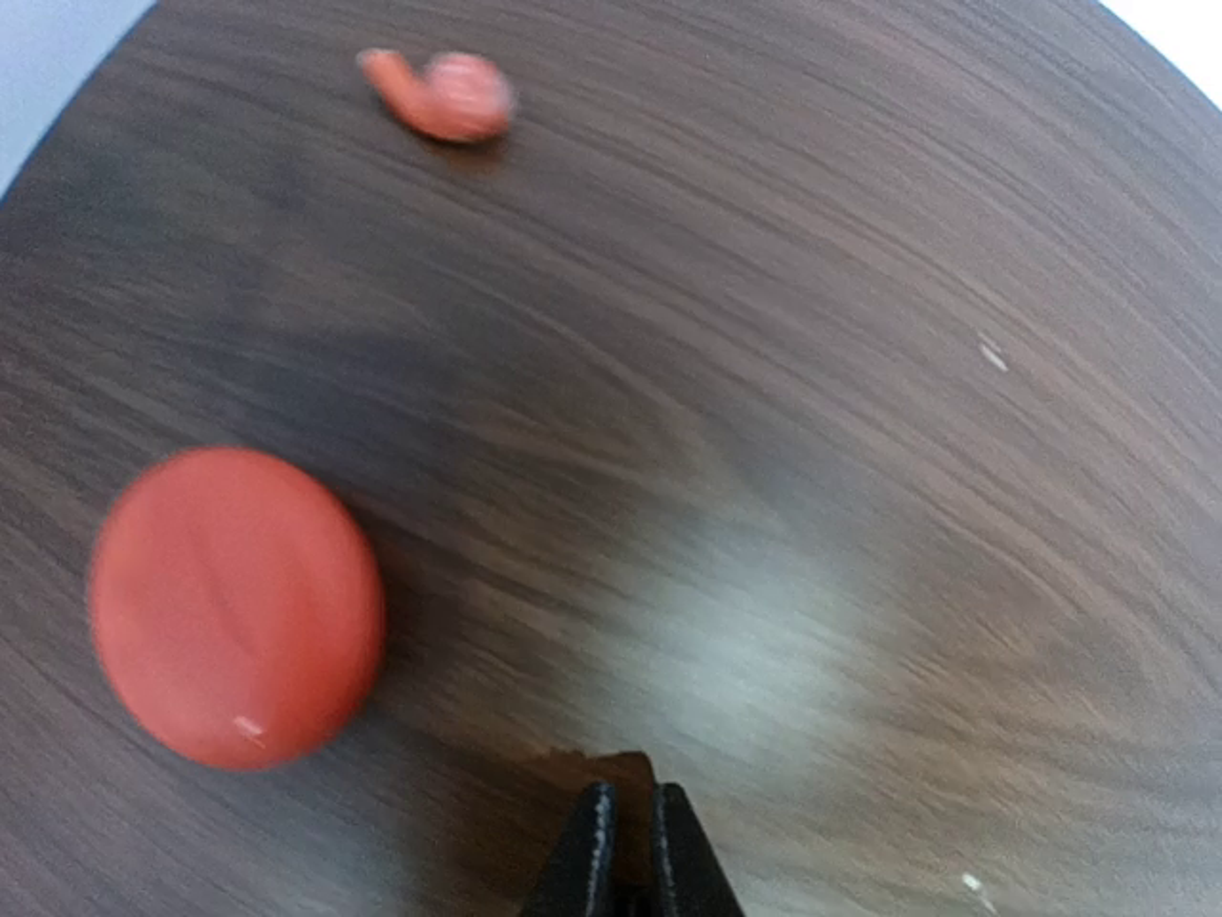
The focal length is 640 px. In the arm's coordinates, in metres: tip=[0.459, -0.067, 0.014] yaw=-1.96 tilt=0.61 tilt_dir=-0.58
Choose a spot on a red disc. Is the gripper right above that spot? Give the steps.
Red disc: at (235, 587)
Going straight down, the gripper lands at: (630, 801)
Gap right in the picture ≈ -0.059 m
Gap up in the picture ≈ 0.034 m
Picture right, in the arm's axes = (cos(yaw), sin(yaw)) = (cos(-1.96), sin(-1.96)) = (-0.379, -0.925)
Picture up, in the arm's axes = (-sin(yaw), cos(yaw)) = (0.925, -0.379)
Move = gap right · picture right + gap up · picture up = -0.059 · (-0.379, -0.925) + 0.034 · (0.925, -0.379) = (0.054, 0.042) m
Goal = tip + move = (0.459, -0.067) + (0.054, 0.042) = (0.513, -0.025) m
Distance to move = √(0.054² + 0.042²) = 0.068 m
Lined up (within 0.02 m)? 0.068 ≥ 0.02, so no
